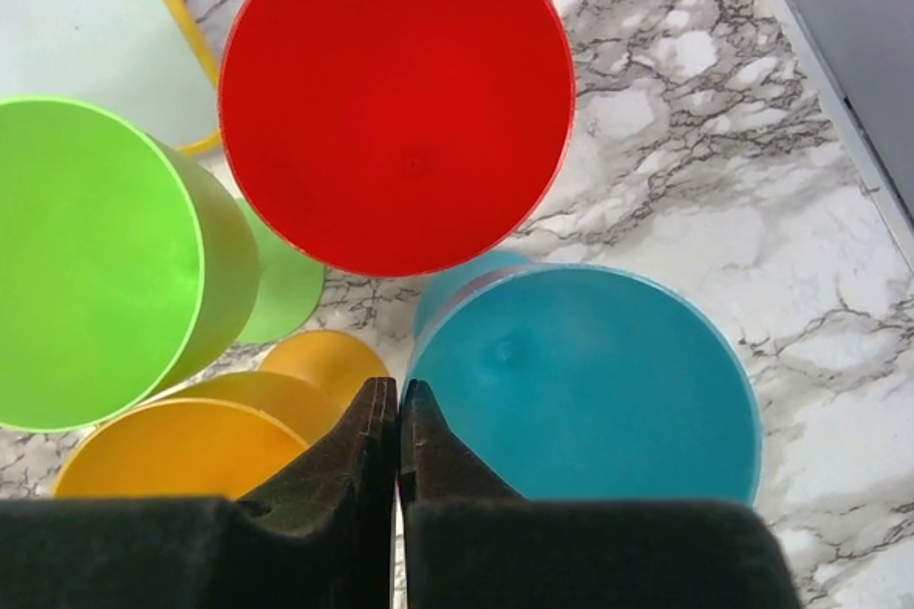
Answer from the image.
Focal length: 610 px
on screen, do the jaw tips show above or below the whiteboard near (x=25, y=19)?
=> below
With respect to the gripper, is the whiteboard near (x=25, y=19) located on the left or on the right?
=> left
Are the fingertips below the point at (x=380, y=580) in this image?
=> no
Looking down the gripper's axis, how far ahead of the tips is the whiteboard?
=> 15.0 cm
